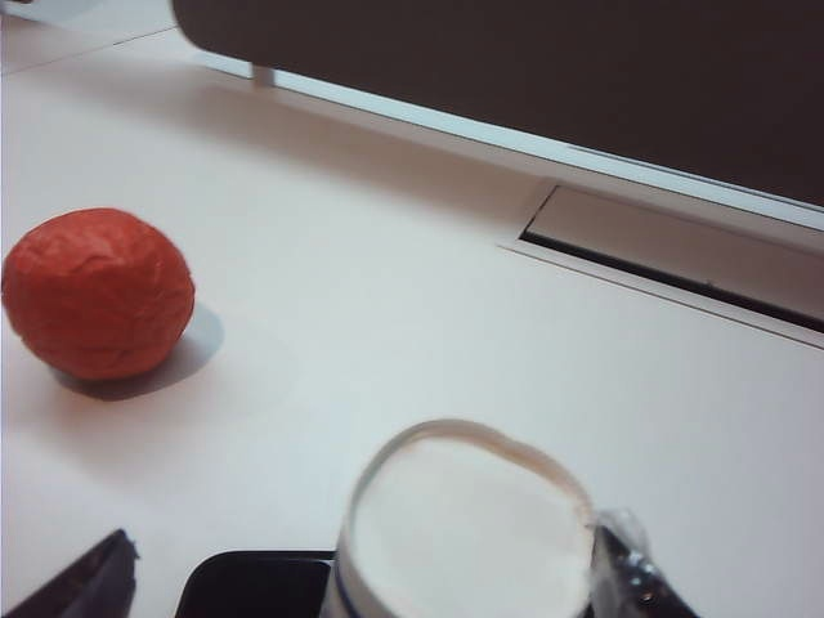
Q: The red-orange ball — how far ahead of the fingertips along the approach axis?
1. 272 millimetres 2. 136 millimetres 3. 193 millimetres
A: 2. 136 millimetres
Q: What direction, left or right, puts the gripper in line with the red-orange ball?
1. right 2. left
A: 2. left
